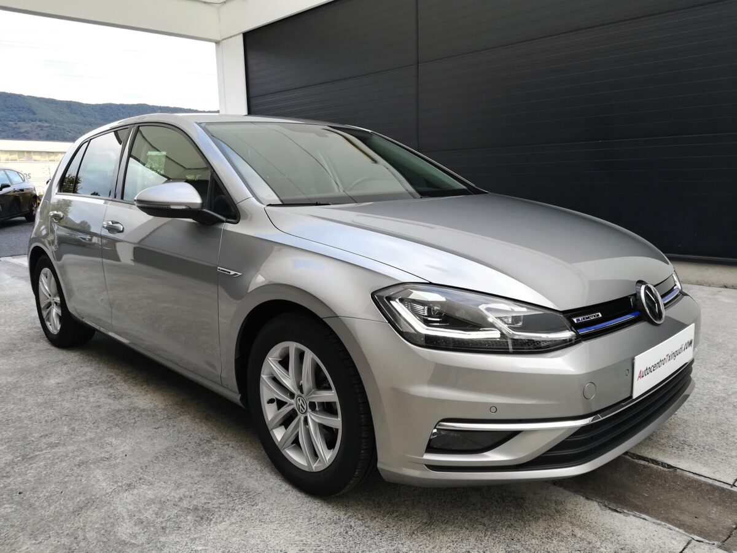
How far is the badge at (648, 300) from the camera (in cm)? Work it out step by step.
Endpoints: (641, 282), (658, 325)
Actual size ≈ 15.8 cm
Apparent size = sqrt((658 - 641)^2 + (325 - 282)^2) = 46 px
Focal length ≈ 550 px
Depth = focal length * actual size / apparent size = 550 * 15.8 / 46 = 188.9 cm
